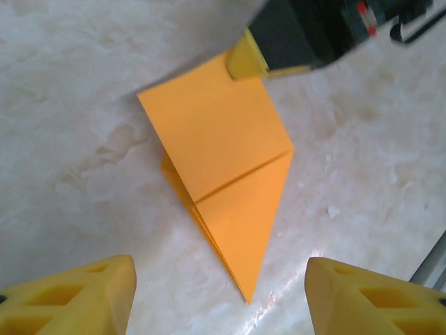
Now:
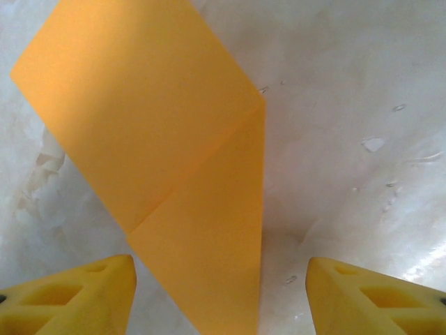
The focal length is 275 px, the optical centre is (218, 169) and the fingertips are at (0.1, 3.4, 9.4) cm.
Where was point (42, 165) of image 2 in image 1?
[101, 155]
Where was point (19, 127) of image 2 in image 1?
[85, 123]
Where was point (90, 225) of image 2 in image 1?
[138, 203]
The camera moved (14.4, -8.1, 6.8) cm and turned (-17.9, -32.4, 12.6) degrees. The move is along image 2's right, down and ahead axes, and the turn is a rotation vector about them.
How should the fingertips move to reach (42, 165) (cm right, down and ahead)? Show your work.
Match in image 1: (101, 155)
Lens distortion: small
With the camera's turn undone = (101, 155) rotated by (17.9, 32.4, -12.6) degrees = (252, 76)
Disparity in x = 252 - 42 = 210 px
Pixels from centre = 252 - 218 = 34 px
Depth = (focal length * move right - pixels from centre * move ahead) / disparity = (275 * 14.4 - 34 * 6.8) / 210 = (3960 - 231.2) / 210 = 3728.8 / 210 = 17.8 cm
Right of the camera = (x - centre x) * depth / focal length = (42 - 218) * 17.8 / 275 = -11.4 cm
Down from the camera = (y - centre y) * depth / focal length = (165 - 169) * 17.8 / 275 = -0.3 cm
Offset = (right, down, depth) - fingertips = (-11.4, -0.3, 17.8) - (0.1, 3.4, 9.4) = (-11.5, -3.7, 8.4) cm
Between the fingers? no
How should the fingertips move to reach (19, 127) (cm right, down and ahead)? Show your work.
Match in image 1: (85, 123)
Lens distortion: small
With the camera's turn undone = (85, 123) rotated by (17.9, 32.4, -12.6) degrees = (230, 50)
Disparity in x = 230 - 19 = 211 px
Pixels from centre = 230 - 218 = 12 px
Depth = (focal length * move right - pixels from centre * move ahead) / disparity = (275 * 14.4 - 12 * 6.8) / 211 = (3960 - 81.6) / 211 = 3878.4 / 211 = 18.4 cm
Right of the camera ~ -13.5 cm
Down from the camera ~ -2.9 cm
Offset = (right, down, depth) - fingertips = (-13.5, -2.9, 18.4) - (0.1, 3.4, 9.4) = (-13.6, -6.3, 9.0) cm
Between the fingers? no
